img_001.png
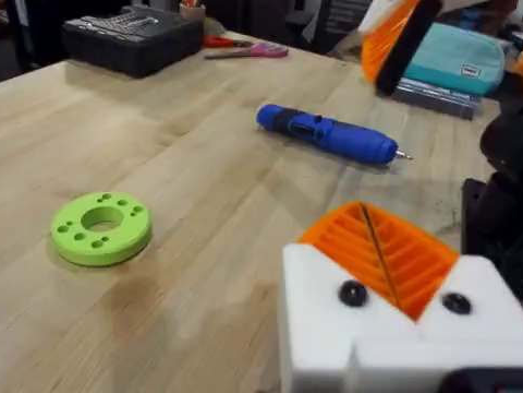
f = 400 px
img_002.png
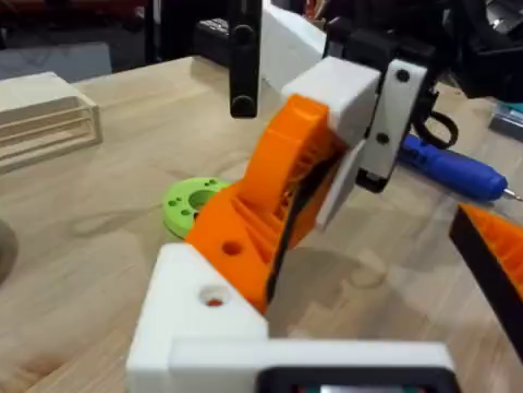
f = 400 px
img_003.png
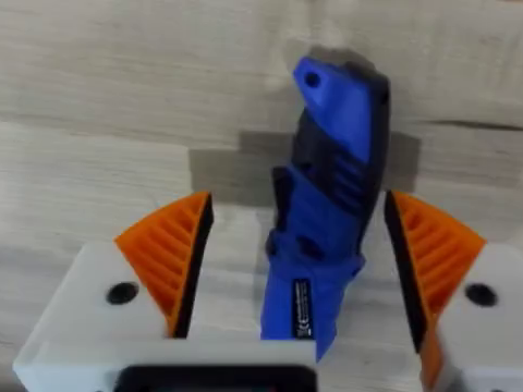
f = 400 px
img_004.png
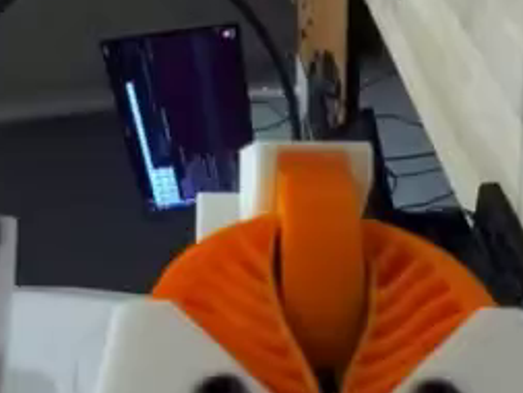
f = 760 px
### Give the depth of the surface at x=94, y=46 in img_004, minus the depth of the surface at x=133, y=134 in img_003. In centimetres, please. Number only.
351.7

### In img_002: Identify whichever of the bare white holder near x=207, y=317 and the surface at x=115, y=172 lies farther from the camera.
surface at x=115, y=172

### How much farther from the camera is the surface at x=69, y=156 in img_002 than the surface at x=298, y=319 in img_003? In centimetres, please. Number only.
24.6

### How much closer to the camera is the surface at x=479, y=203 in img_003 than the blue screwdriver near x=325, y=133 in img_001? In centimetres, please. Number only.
33.0

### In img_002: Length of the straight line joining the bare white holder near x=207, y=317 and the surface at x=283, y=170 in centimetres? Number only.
7.3

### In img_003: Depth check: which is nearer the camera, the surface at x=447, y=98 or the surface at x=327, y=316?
surface at x=447, y=98

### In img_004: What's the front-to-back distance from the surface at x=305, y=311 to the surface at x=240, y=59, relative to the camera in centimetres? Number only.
193.8

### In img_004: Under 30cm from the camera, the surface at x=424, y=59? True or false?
false

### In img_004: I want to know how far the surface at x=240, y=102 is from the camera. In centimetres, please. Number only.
220.9

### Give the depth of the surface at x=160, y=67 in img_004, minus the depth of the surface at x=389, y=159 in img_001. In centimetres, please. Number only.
156.6

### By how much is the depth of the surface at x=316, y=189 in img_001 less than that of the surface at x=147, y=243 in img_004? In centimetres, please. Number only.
272.2

